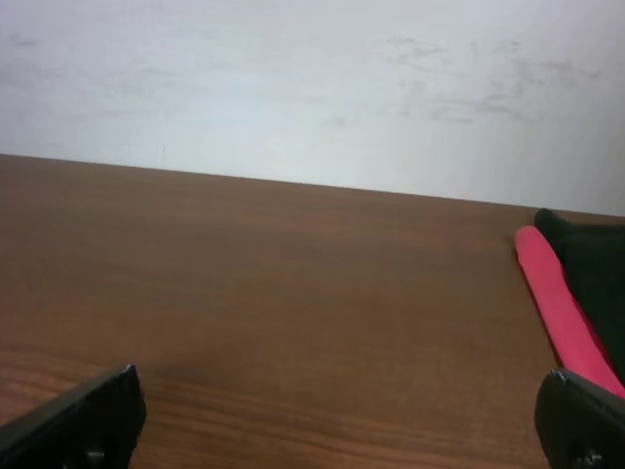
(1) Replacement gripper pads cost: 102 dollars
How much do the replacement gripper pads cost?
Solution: The replacement gripper pads cost 102 dollars.
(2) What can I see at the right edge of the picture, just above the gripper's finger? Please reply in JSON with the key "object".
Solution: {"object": "a long pinkish-red strip next to a dark, cloth-like item"}
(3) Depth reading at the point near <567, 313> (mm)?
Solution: 380 mm
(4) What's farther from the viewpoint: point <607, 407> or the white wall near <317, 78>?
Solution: The white wall near <317, 78>
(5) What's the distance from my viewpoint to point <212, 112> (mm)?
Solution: 613 mm
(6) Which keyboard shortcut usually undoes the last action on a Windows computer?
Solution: Ctrl+Z
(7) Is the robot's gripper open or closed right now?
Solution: The gripper is open, with its two fingers far apart.
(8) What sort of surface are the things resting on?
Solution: A brown wooden surface
